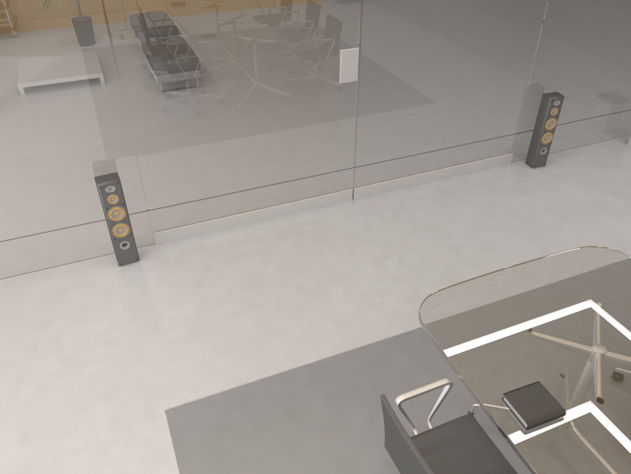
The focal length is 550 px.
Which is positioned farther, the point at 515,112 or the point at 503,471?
the point at 515,112

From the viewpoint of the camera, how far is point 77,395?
312 cm

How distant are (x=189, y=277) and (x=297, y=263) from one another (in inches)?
31.2

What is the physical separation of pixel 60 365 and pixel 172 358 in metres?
0.66

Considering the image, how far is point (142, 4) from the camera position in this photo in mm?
3307

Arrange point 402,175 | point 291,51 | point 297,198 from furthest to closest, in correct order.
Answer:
point 402,175, point 297,198, point 291,51

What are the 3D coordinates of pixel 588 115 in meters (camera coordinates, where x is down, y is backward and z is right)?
(-1.21, -5.41, 2.70)

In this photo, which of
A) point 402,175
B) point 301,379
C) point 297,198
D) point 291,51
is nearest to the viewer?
point 301,379

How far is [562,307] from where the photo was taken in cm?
266

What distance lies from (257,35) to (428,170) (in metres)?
2.06

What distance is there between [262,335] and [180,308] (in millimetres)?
623

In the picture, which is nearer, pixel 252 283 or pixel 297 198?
pixel 252 283

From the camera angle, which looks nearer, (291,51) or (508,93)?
(291,51)

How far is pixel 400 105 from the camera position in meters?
4.46

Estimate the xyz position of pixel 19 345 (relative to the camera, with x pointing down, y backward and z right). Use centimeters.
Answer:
(68, -343, -186)

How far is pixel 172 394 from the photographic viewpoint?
313cm

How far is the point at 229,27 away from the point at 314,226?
1.66 metres

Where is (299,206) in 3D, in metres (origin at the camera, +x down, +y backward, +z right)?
(-0.26, -4.61, -0.13)

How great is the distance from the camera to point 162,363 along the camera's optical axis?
331 centimetres

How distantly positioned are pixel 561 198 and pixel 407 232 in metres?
1.51

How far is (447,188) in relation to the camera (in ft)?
16.3

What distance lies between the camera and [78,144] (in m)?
3.63

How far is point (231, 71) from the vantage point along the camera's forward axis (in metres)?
3.75
